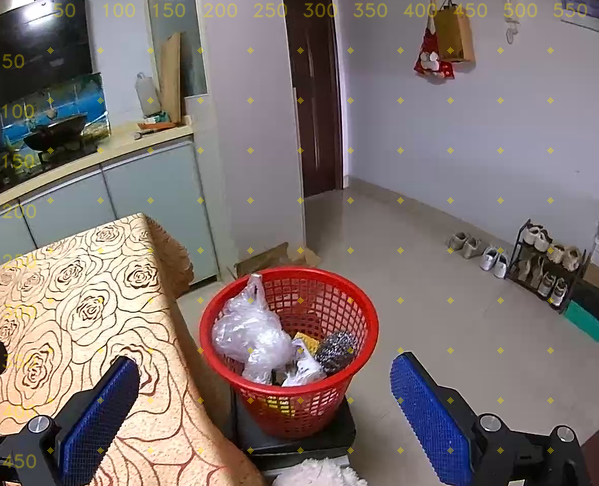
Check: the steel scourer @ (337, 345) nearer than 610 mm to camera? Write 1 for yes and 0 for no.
1

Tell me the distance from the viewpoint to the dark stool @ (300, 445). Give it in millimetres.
379 mm

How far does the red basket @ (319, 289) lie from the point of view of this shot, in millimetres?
430 mm

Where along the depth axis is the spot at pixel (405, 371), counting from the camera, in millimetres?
97 mm

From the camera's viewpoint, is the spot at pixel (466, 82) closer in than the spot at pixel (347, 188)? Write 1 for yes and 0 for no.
1

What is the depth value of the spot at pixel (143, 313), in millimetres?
353 mm

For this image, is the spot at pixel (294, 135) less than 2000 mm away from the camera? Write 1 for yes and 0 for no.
1

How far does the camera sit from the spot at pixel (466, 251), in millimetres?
1604 mm

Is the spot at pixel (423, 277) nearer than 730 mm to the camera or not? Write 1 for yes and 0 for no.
0

